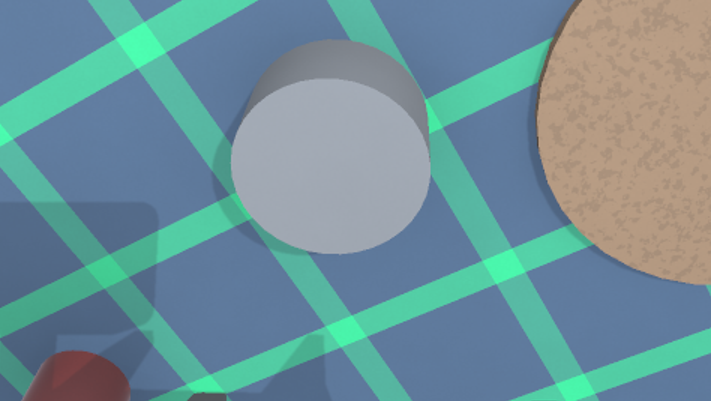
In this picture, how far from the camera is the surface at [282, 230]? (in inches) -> 7.8 in.
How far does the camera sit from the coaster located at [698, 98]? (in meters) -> 0.196 m.
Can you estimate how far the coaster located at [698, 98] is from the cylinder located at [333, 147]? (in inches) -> 3.4 in.
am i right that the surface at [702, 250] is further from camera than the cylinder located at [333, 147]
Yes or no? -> Yes.
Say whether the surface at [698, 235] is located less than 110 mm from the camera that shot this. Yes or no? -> No.
